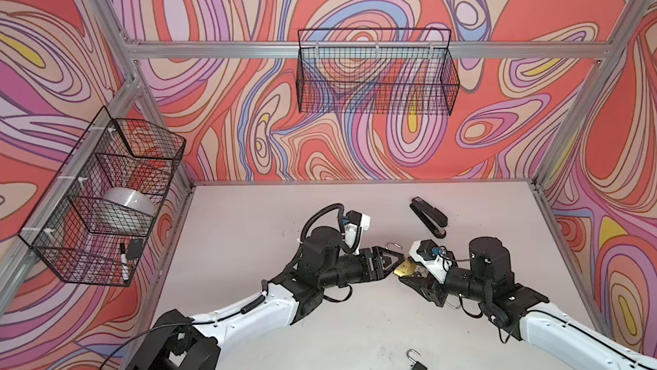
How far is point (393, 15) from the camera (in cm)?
90.1
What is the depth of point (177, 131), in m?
1.11
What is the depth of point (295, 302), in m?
0.60
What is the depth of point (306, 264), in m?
0.66
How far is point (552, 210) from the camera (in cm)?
123.4
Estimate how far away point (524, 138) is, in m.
1.18
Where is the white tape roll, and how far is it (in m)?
(129, 210), 0.707 m
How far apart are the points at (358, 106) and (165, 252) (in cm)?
72.0
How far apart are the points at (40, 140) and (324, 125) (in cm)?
68.3
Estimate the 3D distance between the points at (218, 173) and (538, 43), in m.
1.02
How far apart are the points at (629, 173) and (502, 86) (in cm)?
38.8
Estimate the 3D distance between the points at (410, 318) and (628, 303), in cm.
52.4
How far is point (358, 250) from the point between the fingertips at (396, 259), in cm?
11.0
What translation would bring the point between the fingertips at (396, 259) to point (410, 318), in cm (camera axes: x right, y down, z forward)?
5.3, 16.5, 13.9
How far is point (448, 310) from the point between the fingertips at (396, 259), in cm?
26.3
